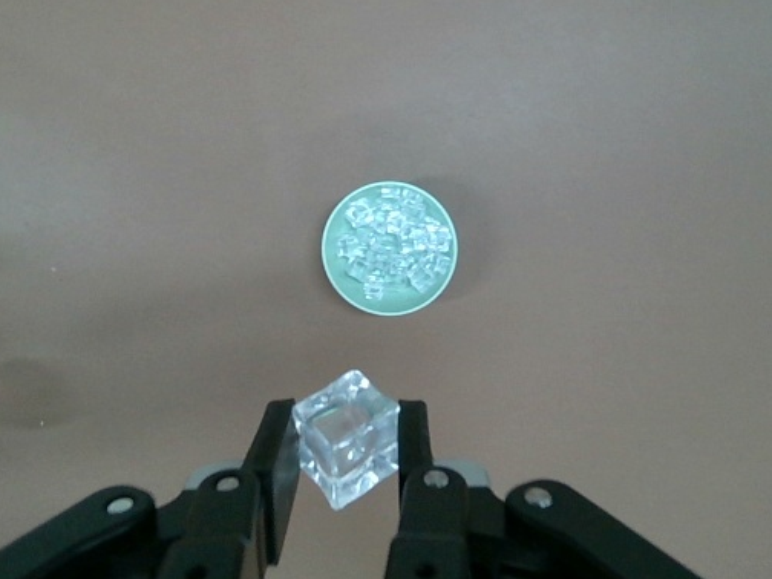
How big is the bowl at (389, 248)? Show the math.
Actual span ≈ 13.8 cm
Edge pixels: (389, 181), (389, 316)
Span in pixels = 316 - 181 = 135 px
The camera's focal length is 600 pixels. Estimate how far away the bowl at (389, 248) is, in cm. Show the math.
Depth = focal length * actual span / span in pixels = 600 * 13.8 / 135 = 61.3 cm
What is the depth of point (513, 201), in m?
0.633
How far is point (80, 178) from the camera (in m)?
0.654
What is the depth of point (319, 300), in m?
0.651
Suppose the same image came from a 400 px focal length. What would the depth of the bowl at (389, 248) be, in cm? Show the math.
Depth = focal length * actual span / span in pixels = 400 * 13.8 / 135 = 40.9 cm
